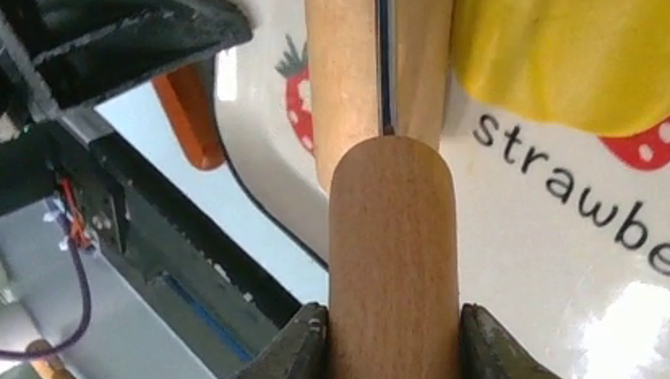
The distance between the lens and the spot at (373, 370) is 11.3 cm.
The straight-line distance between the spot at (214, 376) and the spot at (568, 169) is 36.8 cm.
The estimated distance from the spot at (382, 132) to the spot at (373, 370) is 7.0 cm.
